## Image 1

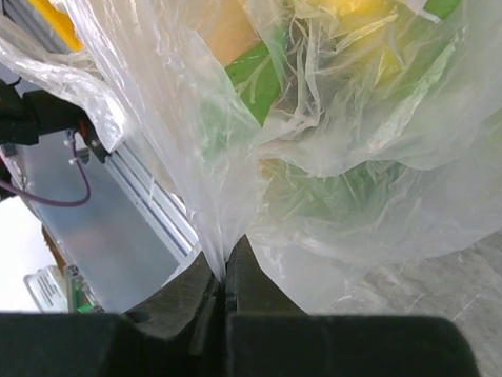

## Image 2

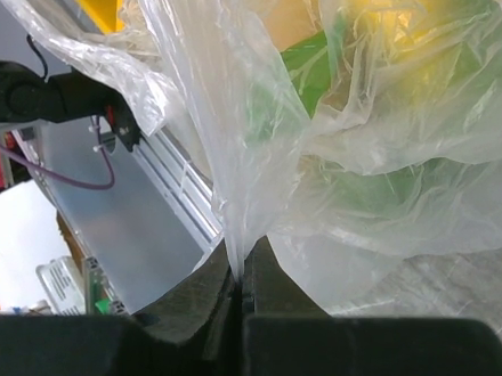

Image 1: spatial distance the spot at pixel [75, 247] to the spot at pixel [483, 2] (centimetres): 88
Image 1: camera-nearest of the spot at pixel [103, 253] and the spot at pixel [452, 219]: spot at pixel [452, 219]
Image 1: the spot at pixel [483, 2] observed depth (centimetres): 18
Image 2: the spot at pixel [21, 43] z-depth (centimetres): 82
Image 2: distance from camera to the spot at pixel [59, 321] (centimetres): 3
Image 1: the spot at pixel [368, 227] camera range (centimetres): 27
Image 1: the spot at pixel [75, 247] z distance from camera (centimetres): 89
